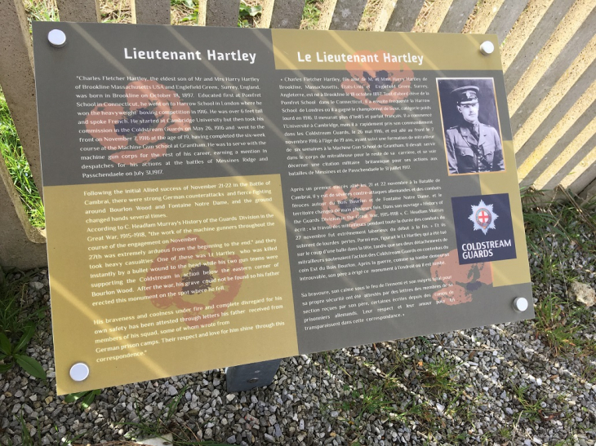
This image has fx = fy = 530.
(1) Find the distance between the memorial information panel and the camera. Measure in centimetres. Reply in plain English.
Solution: The distance between the lens and the memorial information panel is 65.0 centimetres.
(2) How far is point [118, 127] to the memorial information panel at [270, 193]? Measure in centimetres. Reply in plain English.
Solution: Taking depth into account, point [118, 127] and the memorial information panel at [270, 193] are 19.3 centimetres apart.
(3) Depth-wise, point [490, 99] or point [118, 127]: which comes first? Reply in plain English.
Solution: Looking at point [490, 99] and point [118, 127], the camera sits closer to point [118, 127].
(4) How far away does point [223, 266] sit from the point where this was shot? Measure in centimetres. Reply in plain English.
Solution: Relative to the camera, point [223, 266] sits at a depth of 63.0 centimetres.
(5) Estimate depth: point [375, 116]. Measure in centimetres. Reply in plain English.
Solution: As far as I can tell, point [375, 116] is 68.9 centimetres from the camera.
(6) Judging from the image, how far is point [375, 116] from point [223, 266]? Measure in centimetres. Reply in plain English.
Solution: The distance from point [375, 116] to point [223, 266] is 27.7 centimetres.
